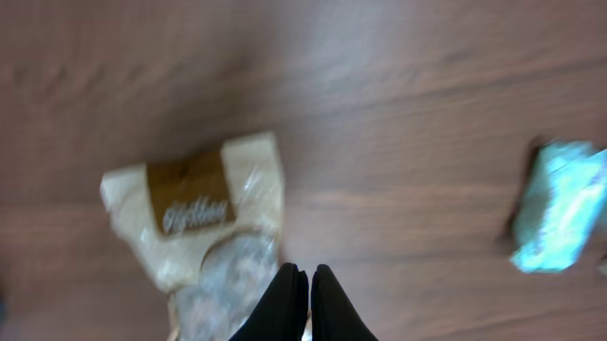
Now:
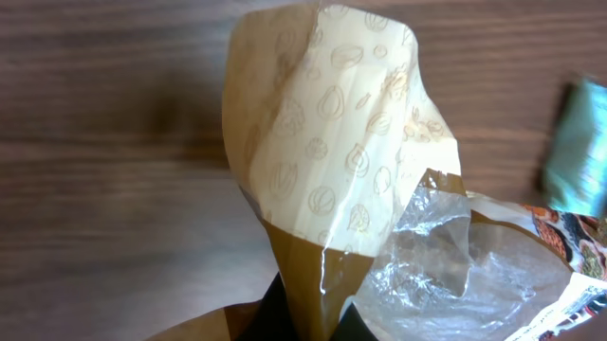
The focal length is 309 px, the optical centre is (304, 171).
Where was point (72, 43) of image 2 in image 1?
[143, 158]
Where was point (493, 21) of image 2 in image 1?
[437, 106]
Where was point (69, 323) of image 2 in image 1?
[149, 303]
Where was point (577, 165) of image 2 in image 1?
[536, 220]
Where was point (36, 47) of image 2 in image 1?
[127, 162]
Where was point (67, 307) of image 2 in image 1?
[147, 295]
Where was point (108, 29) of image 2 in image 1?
[160, 149]
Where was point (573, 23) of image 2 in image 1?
[528, 96]
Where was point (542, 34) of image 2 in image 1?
[492, 109]
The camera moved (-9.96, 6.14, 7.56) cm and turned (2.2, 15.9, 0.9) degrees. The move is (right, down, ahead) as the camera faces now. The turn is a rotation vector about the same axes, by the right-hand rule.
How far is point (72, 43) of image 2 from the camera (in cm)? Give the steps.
In image 1: (143, 158)
Lens distortion: small
Corrected for the turn = (143, 158) rotated by (-2.2, -15.9, -0.9) degrees = (12, 172)
Parallax in y = 172 - 43 = 129 px
Pixels from centre = 172 - 171 = 1 px
Depth = (focal length * move down - pixels from centre * move ahead) / parallax = (309 * 6.14 - 1 * 7.56) / 129 = (1897.26 - 7.56) / 129 = 1889.7 / 129 = 14.6 cm
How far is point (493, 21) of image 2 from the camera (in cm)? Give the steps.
In image 1: (437, 106)
Lens distortion: small
Corrected for the turn = (437, 106) rotated by (-2.2, -15.9, -0.9) degrees = (343, 121)
Parallax in x = 343 - 493 = -150 px
Pixels from centre = 343 - 304 = 39 px
Depth = (focal length * move right - pixels from centre * move ahead) / parallax = (309 * (-9.96) - 39 * 7.56) / (-150) = (-3077.64 - 294.84) / (-150) = -3372.48 / (-150) = 22.5 cm
